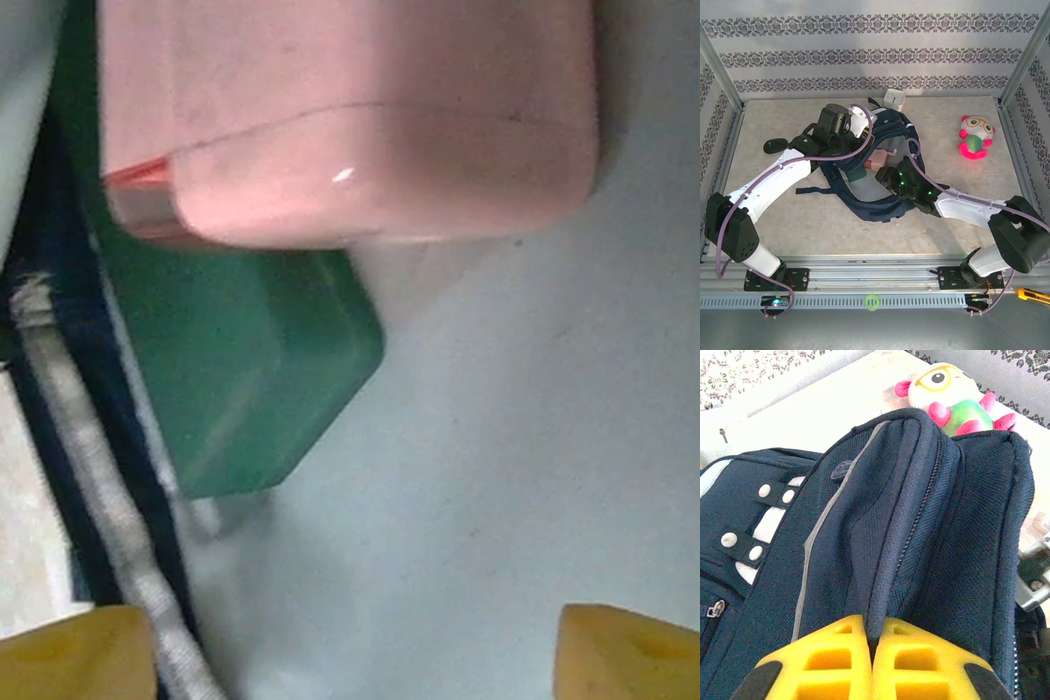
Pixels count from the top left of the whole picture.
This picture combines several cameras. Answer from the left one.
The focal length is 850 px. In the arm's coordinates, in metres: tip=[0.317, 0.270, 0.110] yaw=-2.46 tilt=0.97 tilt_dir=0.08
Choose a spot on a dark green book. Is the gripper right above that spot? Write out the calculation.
Dark green book: at (253, 362)
Where the gripper would land: (644, 563)
Offset right in the image ≈ -0.079 m
Offset up in the image ≈ 0.032 m
Image right, in the arm's axes = (cos(yaw), sin(yaw)) = (cos(-2.46), sin(-2.46)) = (-0.777, -0.630)
Image up, in the arm's axes = (-sin(yaw), cos(yaw)) = (0.630, -0.777)
Move = offset right × image right + offset up × image up = -0.079 × (-0.777, -0.630) + 0.032 × (0.630, -0.777) = (0.082, 0.025) m
Target = tip + move = (0.317, 0.270) + (0.082, 0.025) = (0.399, 0.295) m
Distance to move = √(0.082² + 0.025²) = 0.086 m
Lined up (within 0.02 m)? 0.086 ≥ 0.02, so no
